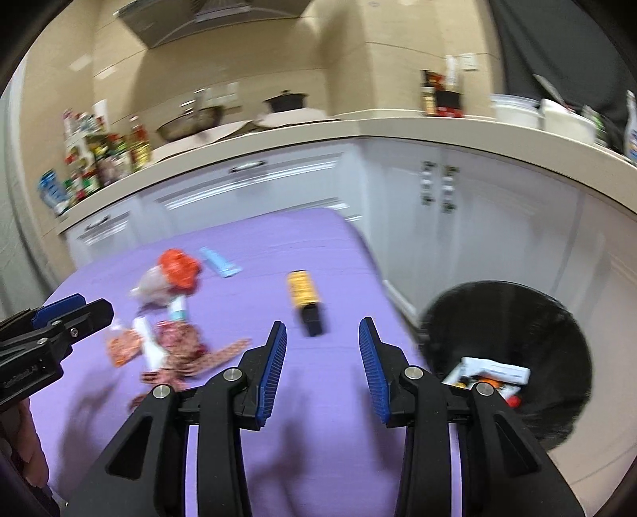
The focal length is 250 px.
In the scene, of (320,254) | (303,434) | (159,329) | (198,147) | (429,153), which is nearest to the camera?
(303,434)

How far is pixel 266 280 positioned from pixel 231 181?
583 millimetres

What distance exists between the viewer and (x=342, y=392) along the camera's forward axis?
15.3 centimetres

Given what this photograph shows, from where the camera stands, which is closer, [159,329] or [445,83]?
[159,329]

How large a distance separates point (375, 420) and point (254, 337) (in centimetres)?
12.3

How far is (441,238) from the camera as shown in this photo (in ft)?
1.943

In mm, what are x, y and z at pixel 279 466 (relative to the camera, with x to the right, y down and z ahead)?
(-26, 120, 110)

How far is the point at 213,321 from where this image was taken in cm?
22.7

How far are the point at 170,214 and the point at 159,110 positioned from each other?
0.761 meters

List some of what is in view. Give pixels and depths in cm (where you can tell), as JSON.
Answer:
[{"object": "worktop", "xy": [339, 438], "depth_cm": 12.4}, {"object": "bin", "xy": [557, 330]}, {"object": "yellow bottle", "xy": [303, 292], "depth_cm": 21.7}]

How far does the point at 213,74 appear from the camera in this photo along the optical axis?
88.1 cm

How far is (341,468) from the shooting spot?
10.6 cm

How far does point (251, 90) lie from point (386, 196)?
0.939 meters

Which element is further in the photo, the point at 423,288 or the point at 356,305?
the point at 423,288

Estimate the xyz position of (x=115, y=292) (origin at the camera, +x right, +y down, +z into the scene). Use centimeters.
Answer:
(-35.1, 4.1, 30.3)

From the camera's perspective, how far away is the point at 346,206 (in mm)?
915

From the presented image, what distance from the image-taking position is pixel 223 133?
26.88 inches

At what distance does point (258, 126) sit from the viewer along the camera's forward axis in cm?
69.9
